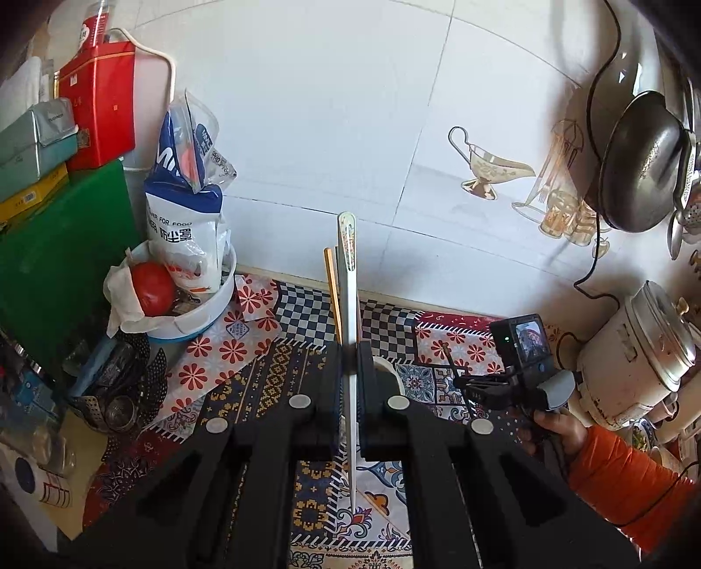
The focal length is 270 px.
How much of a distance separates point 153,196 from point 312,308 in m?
0.307

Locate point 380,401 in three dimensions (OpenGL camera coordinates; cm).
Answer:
(0.9, -3.9, -8.1)

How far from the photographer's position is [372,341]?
1.392 feet

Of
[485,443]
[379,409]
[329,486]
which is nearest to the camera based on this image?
[485,443]

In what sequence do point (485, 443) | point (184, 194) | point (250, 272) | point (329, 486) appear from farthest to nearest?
1. point (250, 272)
2. point (329, 486)
3. point (184, 194)
4. point (485, 443)

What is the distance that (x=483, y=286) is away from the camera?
16.32 inches

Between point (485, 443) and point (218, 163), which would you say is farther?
point (218, 163)

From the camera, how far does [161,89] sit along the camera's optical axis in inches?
9.15

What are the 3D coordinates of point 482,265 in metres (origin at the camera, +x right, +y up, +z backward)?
(0.206, 0.025, -0.389)

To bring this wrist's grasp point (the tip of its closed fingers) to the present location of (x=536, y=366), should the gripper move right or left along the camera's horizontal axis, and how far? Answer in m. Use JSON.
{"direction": "right", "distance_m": 0.205}

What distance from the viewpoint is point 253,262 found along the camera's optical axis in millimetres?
433

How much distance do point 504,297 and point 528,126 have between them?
0.296 meters

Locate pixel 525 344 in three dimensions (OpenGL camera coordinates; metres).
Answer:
(0.191, -0.068, -0.245)

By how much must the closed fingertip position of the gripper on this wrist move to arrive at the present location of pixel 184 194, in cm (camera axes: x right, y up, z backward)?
(-16.6, 12.2, -9.0)

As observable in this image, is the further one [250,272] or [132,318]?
[250,272]

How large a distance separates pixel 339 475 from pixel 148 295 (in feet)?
1.044

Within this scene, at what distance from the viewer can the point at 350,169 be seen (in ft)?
1.038

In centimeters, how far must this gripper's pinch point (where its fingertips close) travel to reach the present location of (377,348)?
30.1

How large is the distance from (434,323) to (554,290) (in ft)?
0.805

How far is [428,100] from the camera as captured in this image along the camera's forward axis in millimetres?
246

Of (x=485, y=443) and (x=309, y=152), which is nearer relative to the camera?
(x=485, y=443)

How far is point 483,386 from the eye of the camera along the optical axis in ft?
0.943

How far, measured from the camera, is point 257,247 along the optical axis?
41.2cm

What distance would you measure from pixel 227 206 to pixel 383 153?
0.781ft

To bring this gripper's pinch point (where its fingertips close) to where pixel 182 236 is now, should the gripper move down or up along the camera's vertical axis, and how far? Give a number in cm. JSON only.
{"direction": "up", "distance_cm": 8.5}

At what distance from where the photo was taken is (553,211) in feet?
1.002

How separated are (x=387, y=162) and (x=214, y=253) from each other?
235 mm
